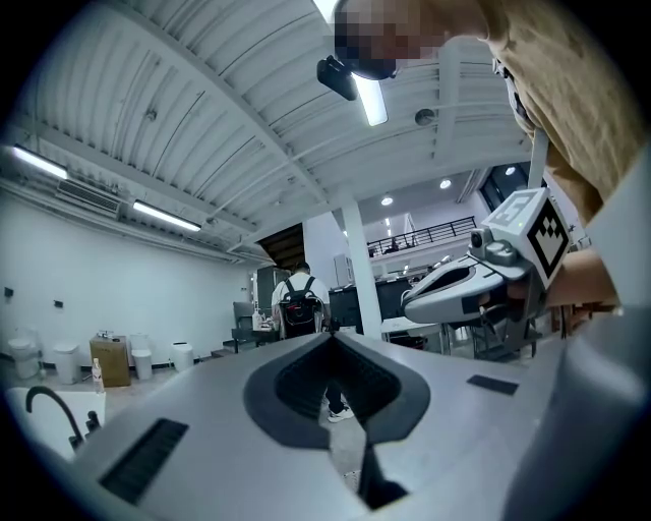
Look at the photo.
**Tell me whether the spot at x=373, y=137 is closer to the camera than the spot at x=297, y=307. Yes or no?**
No

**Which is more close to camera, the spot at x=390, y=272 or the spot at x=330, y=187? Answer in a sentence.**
In the comparison between the spot at x=390, y=272 and the spot at x=330, y=187, the closer to the camera is the spot at x=330, y=187.

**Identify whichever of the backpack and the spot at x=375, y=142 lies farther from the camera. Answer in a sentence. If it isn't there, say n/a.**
When the backpack and the spot at x=375, y=142 are compared by camera distance, the farther is the spot at x=375, y=142.

